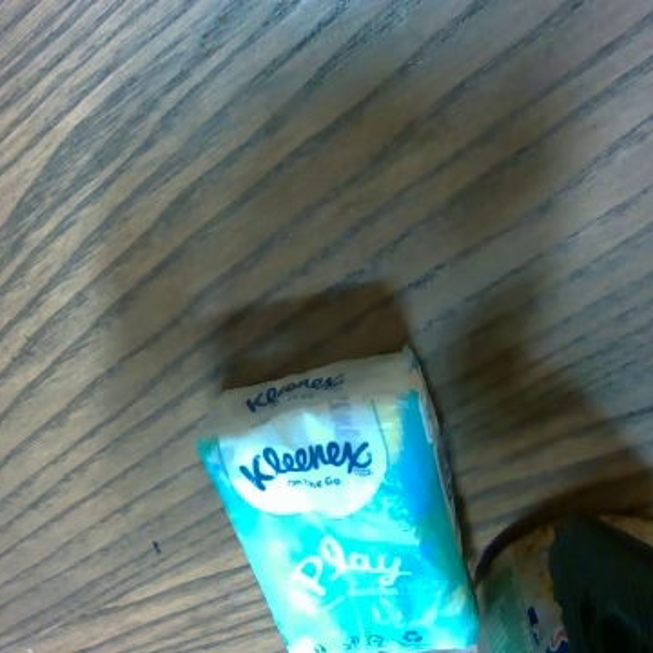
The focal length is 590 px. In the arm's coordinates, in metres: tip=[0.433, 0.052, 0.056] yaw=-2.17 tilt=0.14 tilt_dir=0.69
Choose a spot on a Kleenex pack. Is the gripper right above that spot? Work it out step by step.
Kleenex pack: pixel (323, 459)
Spot straight below the gripper: (295, 419)
Offset right in the picture ≈ 0.006 m
Offset up in the picture ≈ -0.008 m
Picture right, in the arm's axes = (cos(yaw), sin(yaw)) = (cos(-2.17), sin(-2.17)) = (-0.564, -0.826)
Picture up, in the arm's axes = (-sin(yaw), cos(yaw)) = (0.826, -0.564)
Move = offset right * picture right + offset up * picture up = 0.006 * (-0.564, -0.826) + (-0.008) * (0.826, -0.564) = (-0.010, 0.000) m
Goal = tip + move = (0.433, 0.052) + (-0.010, 0.000) = (0.423, 0.052) m
Distance to move = sqrt((-0.010)^2 + 0.000^2) = 0.010 m
Lined up (within 0.02 m)? 0.010 < 0.02, so yes
